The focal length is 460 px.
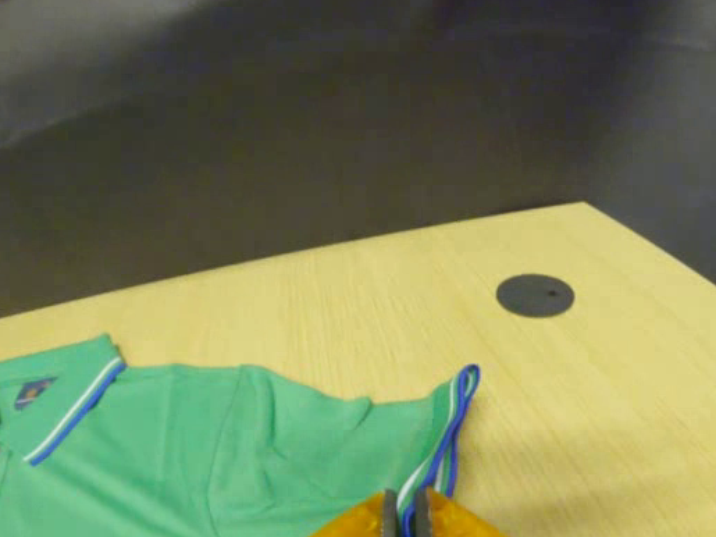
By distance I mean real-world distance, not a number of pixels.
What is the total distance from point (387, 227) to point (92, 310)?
29.0 centimetres

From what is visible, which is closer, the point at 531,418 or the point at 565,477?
the point at 565,477

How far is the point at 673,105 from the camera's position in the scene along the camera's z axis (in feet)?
0.97

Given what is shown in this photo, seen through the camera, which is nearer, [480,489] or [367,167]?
[480,489]

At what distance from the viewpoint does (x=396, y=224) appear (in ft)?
1.28

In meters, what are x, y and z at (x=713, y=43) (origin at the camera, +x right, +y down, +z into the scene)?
(0.304, -0.242, 0.250)

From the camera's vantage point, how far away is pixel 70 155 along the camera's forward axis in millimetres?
290

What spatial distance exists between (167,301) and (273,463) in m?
0.21

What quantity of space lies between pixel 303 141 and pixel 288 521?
11.14 inches

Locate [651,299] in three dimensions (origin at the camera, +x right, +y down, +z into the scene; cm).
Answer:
(20.0, 2.2, 25.6)

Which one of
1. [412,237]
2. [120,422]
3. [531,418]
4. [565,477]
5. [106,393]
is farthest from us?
[412,237]

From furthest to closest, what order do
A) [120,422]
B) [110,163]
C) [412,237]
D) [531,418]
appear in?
[412,237] → [110,163] → [120,422] → [531,418]

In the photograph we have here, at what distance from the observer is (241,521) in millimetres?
162

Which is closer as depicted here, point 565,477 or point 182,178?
point 565,477

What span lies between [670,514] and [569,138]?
13.05 inches

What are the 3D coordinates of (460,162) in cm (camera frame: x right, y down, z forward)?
(8.3, -10.2, 35.4)

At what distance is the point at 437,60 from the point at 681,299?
0.26m

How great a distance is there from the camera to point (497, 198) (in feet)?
1.25

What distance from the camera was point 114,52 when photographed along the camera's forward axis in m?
0.25

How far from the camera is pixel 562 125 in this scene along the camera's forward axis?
329mm

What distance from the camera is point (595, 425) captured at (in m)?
0.18

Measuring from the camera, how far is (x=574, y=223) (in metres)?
0.37

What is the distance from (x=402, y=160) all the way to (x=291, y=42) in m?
0.14
